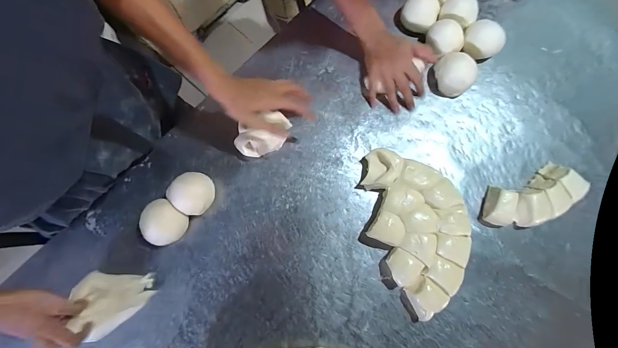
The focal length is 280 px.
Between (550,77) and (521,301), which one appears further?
(550,77)

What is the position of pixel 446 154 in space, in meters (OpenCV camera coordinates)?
(0.282, -0.040, 0.567)

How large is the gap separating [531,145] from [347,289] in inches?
18.73

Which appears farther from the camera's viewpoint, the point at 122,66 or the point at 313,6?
the point at 313,6

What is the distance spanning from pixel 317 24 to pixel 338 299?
57.1 cm

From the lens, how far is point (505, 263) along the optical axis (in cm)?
51.3

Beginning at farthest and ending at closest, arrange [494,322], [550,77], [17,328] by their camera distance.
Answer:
1. [550,77]
2. [494,322]
3. [17,328]

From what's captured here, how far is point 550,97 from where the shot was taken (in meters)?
0.586

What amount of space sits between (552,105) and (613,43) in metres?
0.205

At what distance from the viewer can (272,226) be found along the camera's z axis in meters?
0.526

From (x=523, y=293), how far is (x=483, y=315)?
0.085 metres

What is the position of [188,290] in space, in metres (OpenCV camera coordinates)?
(-0.219, 0.211, 0.504)

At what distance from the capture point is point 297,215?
1.732 feet

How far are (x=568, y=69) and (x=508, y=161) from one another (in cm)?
25.4

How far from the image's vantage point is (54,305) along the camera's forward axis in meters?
0.390

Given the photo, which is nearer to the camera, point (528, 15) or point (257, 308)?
point (257, 308)

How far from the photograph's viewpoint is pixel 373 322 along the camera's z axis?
19.43 inches

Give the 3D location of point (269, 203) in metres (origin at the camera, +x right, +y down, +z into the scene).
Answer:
(-0.076, 0.056, 0.535)

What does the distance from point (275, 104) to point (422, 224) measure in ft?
1.084

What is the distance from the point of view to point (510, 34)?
0.625 m

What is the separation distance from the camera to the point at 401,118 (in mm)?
582

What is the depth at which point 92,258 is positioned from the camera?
51.0 cm

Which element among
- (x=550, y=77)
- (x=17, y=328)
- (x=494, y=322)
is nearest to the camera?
(x=17, y=328)
